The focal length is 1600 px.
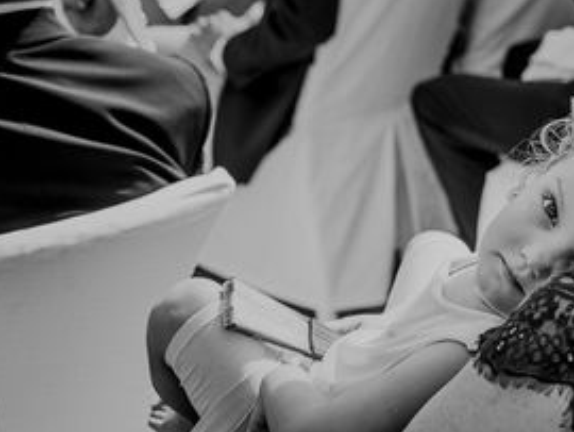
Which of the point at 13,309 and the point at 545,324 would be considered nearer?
the point at 545,324

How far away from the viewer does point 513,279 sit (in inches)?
65.8

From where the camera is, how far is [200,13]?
14.8 feet

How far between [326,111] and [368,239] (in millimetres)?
355

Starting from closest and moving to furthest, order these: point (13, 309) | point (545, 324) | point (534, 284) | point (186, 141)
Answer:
point (545, 324), point (534, 284), point (13, 309), point (186, 141)

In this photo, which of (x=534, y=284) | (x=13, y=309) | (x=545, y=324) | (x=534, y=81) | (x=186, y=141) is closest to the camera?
(x=545, y=324)

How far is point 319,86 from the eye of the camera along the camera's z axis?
13.1 ft

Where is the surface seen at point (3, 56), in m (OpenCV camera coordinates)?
(-0.40, -0.22, 2.23)

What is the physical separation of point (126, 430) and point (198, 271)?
6.77 feet

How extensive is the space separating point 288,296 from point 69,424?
6.38ft

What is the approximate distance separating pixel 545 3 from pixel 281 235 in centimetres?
91

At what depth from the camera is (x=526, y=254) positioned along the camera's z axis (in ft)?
5.43

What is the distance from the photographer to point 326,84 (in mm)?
4003

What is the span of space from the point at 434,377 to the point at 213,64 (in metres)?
2.83

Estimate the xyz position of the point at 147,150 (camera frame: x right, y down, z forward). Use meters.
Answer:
(-0.20, -0.10, 2.32)

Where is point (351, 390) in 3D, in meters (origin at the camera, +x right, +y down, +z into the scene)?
(0.06, 0.17, 1.57)

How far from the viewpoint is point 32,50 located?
2.26 metres

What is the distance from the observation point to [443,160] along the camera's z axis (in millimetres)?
3902

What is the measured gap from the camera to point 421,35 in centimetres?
399

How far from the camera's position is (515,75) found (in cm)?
420

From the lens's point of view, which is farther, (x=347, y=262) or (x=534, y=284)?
(x=347, y=262)

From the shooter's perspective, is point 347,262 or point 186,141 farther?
point 347,262

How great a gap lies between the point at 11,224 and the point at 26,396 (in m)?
0.24
